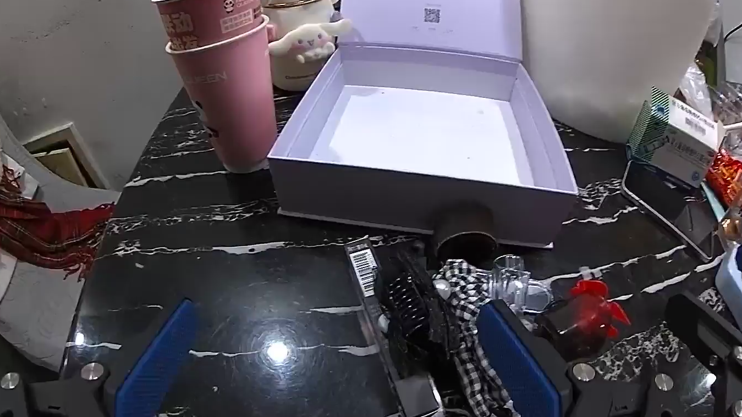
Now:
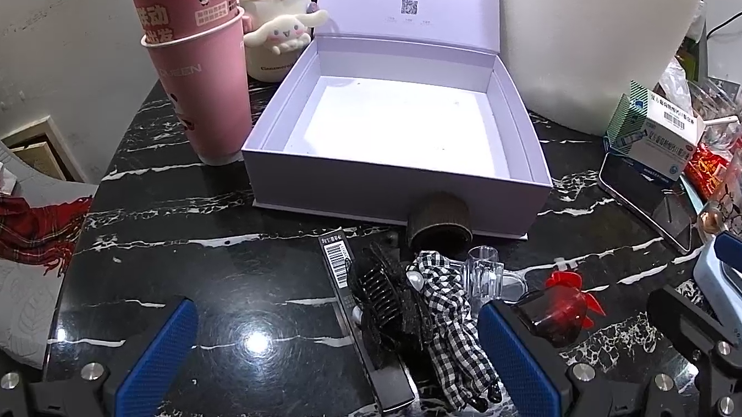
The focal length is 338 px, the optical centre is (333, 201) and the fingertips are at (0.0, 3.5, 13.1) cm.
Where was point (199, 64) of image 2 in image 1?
[224, 72]
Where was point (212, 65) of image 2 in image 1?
[237, 73]
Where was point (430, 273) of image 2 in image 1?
[458, 281]
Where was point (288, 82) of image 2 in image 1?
[313, 90]
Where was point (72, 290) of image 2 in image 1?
[93, 295]
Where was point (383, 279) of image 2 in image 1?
[410, 287]
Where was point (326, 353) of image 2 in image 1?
[350, 362]
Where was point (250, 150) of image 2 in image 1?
[275, 158]
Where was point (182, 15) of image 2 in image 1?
[207, 22]
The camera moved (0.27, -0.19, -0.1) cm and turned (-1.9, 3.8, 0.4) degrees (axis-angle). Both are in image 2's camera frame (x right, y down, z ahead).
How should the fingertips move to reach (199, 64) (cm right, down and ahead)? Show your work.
Match in image 1: (224, 72)
Lens distortion: too large to triangulate
Depth: about 22.2 cm
Right of the camera: about -10.0 cm
Down from the camera: about -10.2 cm
From the fingertips = (right, down, depth) - fingertips = (-10.0, -10.2, 22.2) - (0.0, 3.5, 13.1) = (-10.0, -13.7, 9.1) cm
Between the fingers? no
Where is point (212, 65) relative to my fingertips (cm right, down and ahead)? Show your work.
Match in image 1: (237, 73)
Lens distortion: too large to triangulate
Depth: about 22.8 cm
Right of the camera: about -9.2 cm
Down from the camera: about -10.2 cm
From the fingertips = (right, down, depth) - fingertips = (-9.2, -10.2, 22.8) - (0.0, 3.5, 13.1) = (-9.2, -13.7, 9.7) cm
Between the fingers? no
